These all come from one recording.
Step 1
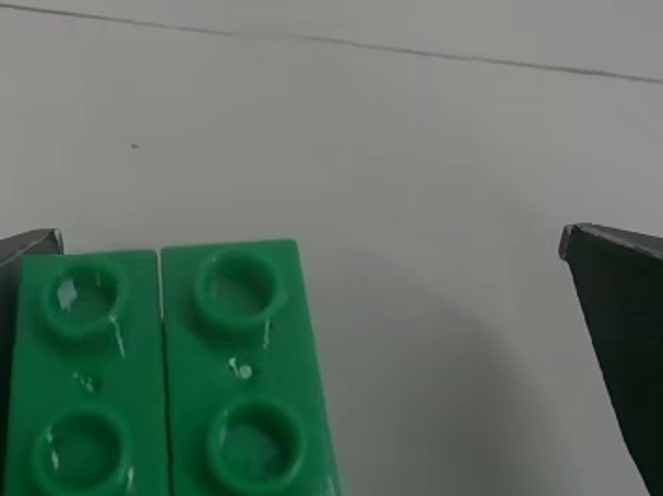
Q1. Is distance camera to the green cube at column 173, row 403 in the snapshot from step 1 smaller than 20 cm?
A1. Yes.

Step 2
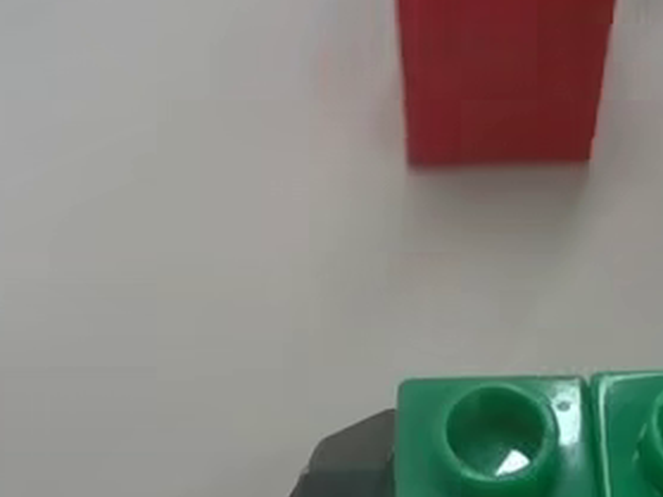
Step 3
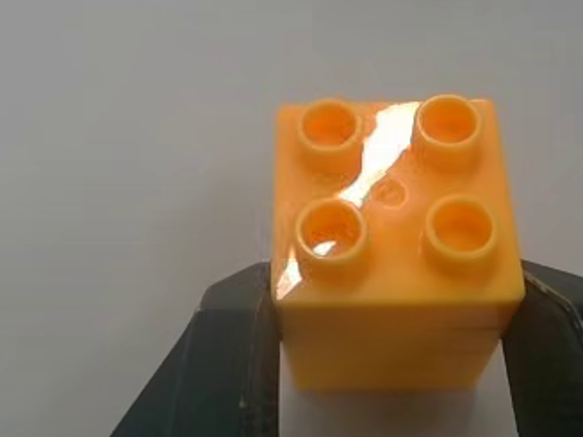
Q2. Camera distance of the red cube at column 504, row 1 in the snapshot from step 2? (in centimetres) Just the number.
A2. 13.7

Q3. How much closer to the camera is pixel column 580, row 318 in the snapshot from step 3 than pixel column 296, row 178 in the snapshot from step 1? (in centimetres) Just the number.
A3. 5.9

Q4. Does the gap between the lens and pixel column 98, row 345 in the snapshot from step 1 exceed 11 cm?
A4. No.

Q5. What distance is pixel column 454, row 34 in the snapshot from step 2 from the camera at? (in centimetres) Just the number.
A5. 14.1

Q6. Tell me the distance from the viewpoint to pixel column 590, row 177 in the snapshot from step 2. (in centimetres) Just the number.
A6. 15.2

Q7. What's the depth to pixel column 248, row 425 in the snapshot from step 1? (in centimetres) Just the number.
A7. 8.0

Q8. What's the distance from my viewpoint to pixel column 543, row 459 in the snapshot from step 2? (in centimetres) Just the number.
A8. 7.0

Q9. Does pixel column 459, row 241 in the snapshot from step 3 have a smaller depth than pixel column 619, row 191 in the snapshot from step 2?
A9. Yes.

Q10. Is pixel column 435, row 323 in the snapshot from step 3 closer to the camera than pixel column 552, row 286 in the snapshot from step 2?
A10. Yes.

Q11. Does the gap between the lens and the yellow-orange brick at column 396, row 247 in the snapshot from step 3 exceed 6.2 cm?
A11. Yes.

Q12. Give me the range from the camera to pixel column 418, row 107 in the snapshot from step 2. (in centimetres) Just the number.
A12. 15.1

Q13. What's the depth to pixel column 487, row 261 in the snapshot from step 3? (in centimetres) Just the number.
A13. 8.3

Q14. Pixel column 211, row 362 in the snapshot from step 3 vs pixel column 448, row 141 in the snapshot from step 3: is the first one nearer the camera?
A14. Yes.

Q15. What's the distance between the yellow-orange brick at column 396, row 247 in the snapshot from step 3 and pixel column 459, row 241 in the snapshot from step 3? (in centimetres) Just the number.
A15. 0.8

